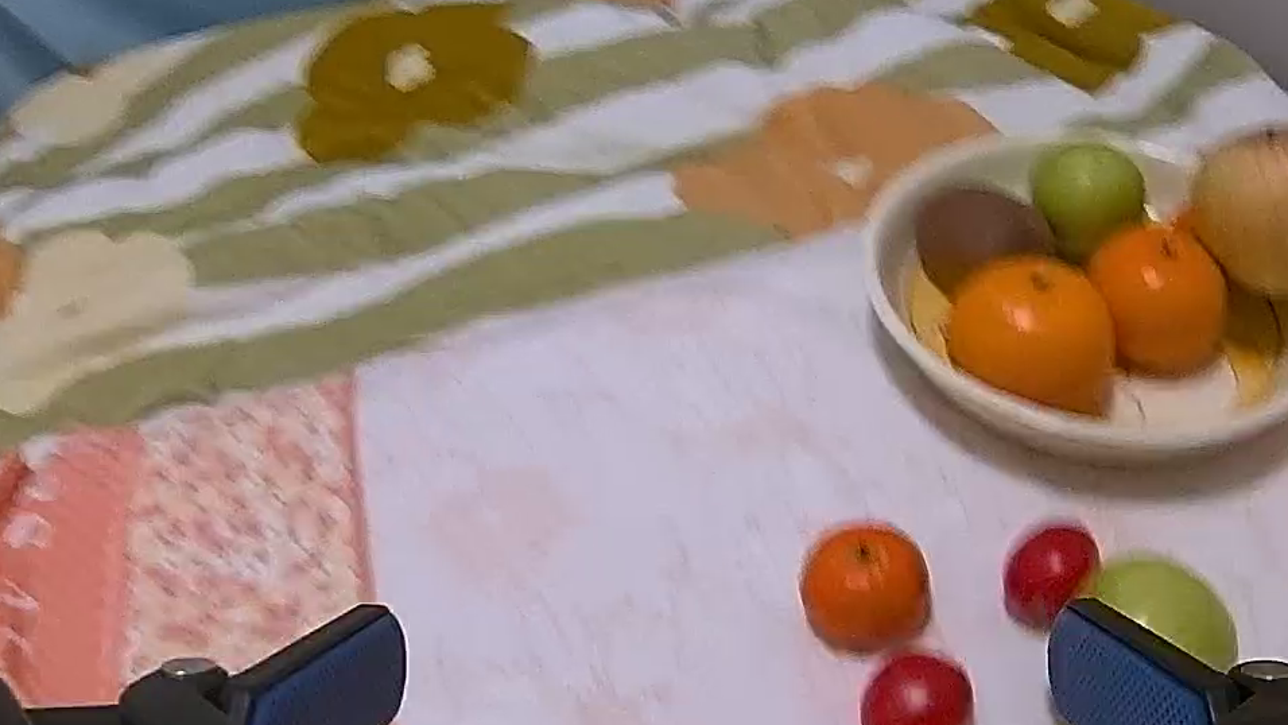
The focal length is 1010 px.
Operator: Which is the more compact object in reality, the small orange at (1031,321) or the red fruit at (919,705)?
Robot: red fruit
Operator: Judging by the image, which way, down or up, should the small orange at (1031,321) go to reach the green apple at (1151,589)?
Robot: down
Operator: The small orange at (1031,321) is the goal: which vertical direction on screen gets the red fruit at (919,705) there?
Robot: up
